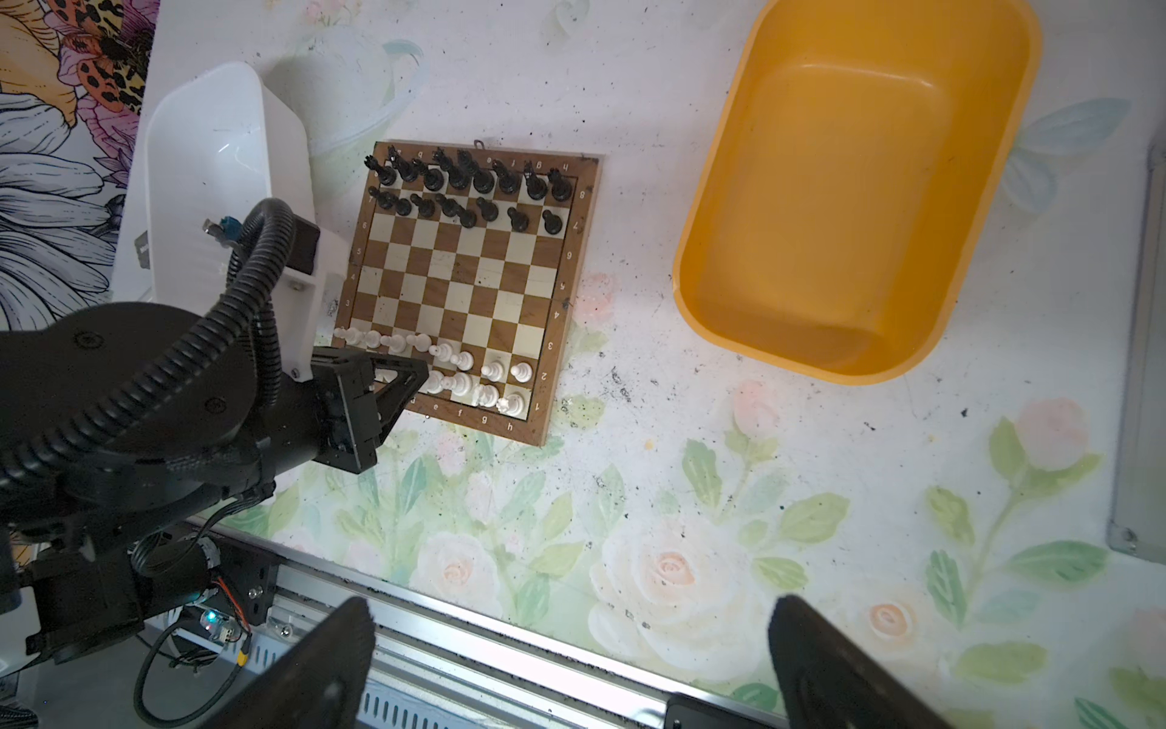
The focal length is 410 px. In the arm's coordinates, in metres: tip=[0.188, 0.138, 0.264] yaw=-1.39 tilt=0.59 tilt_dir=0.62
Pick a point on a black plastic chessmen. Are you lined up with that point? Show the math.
Black plastic chessmen: pixel (560, 188)
Spot straight below the gripper: (652, 469)
Error right in the image: about -0.072 m
Error up in the image: about 0.227 m
Image right, in the arm's axes = (cos(yaw), sin(yaw)) = (cos(-1.39), sin(-1.39)) = (0.180, -0.984)
Image up, in the arm's axes = (-sin(yaw), cos(yaw)) = (0.984, 0.180)
Move = error right * image right + error up * image up = -0.072 * (0.180, -0.984) + 0.227 * (0.984, 0.180) = (0.210, 0.112) m
New position = tip + move = (0.188, 0.138) + (0.210, 0.112) = (0.398, 0.250) m
Distance to move = sqrt(0.210^2 + 0.112^2) = 0.238 m
Lined up (within 0.02 m)? 0.238 >= 0.02, so no
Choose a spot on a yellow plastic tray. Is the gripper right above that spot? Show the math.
Yellow plastic tray: pixel (880, 92)
Spot straight below the gripper: (652, 469)
Error right in the image: about 0.176 m
Error up in the image: about 0.271 m
Image right, in the arm's axes = (cos(yaw), sin(yaw)) = (cos(-1.39), sin(-1.39)) = (0.180, -0.984)
Image up, in the arm's axes = (-sin(yaw), cos(yaw)) = (0.984, 0.180)
Move = error right * image right + error up * image up = 0.176 * (0.180, -0.984) + 0.271 * (0.984, 0.180) = (0.298, -0.124) m
New position = tip + move = (0.188, 0.138) + (0.298, -0.124) = (0.486, 0.014) m
Distance to move = sqrt(0.298^2 + (-0.124)^2) = 0.323 m
Lined up (within 0.02 m)? 0.323 >= 0.02, so no
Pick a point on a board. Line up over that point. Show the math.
Board: pixel (475, 287)
Spot straight below the gripper: (652, 469)
Error right in the image: about -0.156 m
Error up in the image: about 0.154 m
Image right, in the arm's axes = (cos(yaw), sin(yaw)) = (cos(-1.39), sin(-1.39)) = (0.180, -0.984)
Image up, in the arm's axes = (-sin(yaw), cos(yaw)) = (0.984, 0.180)
Move = error right * image right + error up * image up = -0.156 * (0.180, -0.984) + 0.154 * (0.984, 0.180) = (0.123, 0.181) m
New position = tip + move = (0.188, 0.138) + (0.123, 0.181) = (0.311, 0.319) m
Distance to move = sqrt(0.123^2 + 0.181^2) = 0.219 m
Lined up before the move (within 0.02 m)? 0.219 >= 0.02, so no
